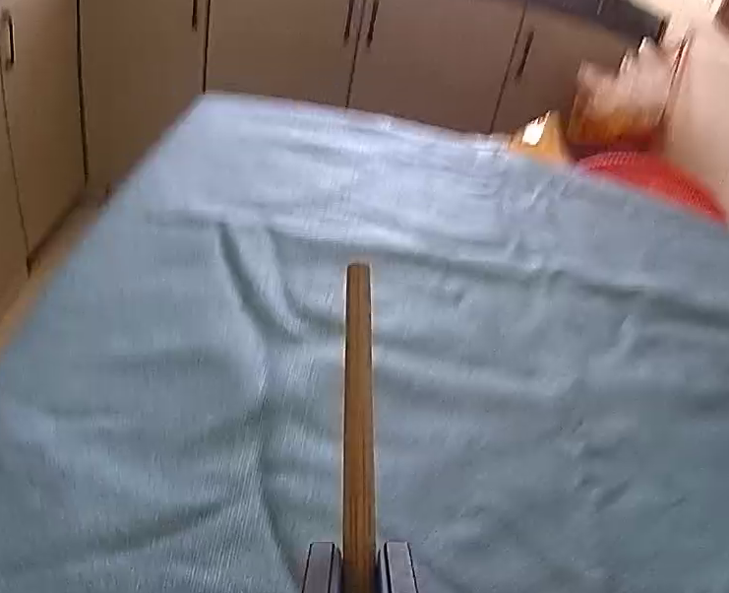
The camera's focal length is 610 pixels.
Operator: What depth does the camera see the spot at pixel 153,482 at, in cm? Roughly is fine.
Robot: I'd say 23 cm.
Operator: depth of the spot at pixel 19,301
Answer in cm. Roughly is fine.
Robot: 131 cm.
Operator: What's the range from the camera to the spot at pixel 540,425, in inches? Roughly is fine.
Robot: Maybe 12 in.
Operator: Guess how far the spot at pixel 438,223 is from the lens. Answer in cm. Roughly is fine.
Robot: 43 cm, roughly.
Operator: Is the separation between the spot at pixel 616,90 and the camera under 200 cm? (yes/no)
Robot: Yes.
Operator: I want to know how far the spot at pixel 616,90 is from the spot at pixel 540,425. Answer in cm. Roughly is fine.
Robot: They're about 110 cm apart.
